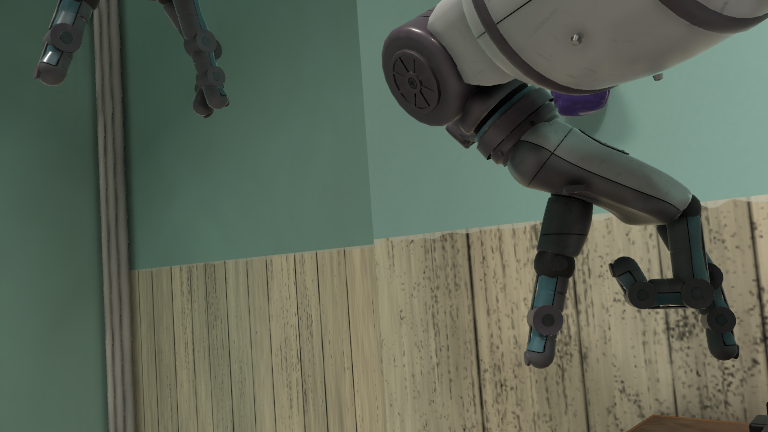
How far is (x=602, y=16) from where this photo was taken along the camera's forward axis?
299 millimetres

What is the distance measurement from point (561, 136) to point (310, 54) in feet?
2.897

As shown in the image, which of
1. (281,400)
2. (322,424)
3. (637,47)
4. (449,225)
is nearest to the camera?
(637,47)

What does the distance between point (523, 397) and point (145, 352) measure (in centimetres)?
117.5

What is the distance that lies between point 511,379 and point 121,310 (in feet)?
4.021

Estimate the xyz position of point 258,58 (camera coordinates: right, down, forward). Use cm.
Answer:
(-26.6, -33.3, 135.5)

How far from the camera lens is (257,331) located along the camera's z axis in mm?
1344

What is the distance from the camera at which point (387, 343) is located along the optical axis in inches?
36.35

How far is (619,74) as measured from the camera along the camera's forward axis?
1.107ft

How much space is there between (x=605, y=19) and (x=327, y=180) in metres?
0.937

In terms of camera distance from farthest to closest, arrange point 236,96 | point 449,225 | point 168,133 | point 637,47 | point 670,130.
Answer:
point 168,133
point 236,96
point 449,225
point 670,130
point 637,47

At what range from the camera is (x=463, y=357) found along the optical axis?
83.7cm

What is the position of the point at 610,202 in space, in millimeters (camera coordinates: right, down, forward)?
(164, -10, 463)

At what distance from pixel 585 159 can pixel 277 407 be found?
101.6cm

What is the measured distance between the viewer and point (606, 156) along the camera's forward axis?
0.452m

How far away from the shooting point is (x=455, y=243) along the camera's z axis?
84.8 centimetres

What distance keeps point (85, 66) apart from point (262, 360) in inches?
37.46

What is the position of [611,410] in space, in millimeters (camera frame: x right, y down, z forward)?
(251, 215, 708)

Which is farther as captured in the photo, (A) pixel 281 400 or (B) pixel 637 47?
(A) pixel 281 400

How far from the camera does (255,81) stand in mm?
1361

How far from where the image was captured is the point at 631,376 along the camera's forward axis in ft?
2.276

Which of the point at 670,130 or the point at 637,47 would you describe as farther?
the point at 670,130
